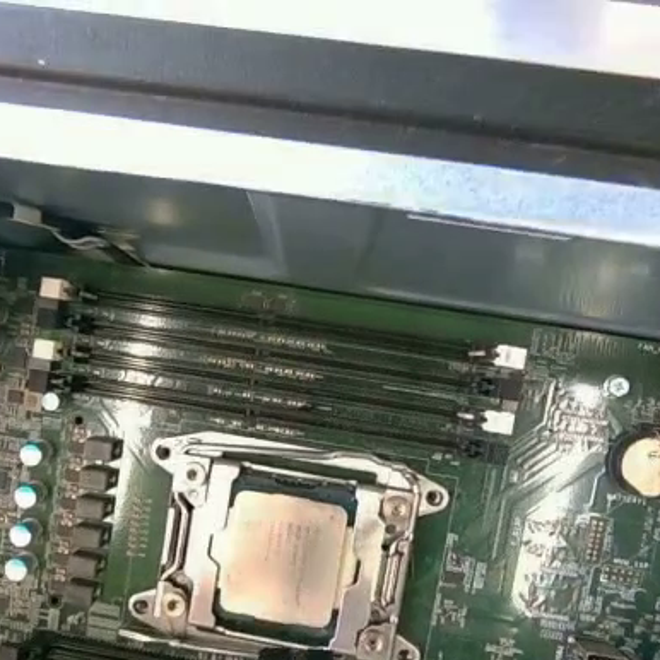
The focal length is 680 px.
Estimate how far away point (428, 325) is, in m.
0.225
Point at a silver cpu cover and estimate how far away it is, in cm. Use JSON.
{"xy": [291, 537], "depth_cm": 22.6}
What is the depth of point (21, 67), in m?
0.083
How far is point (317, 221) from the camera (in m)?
0.148
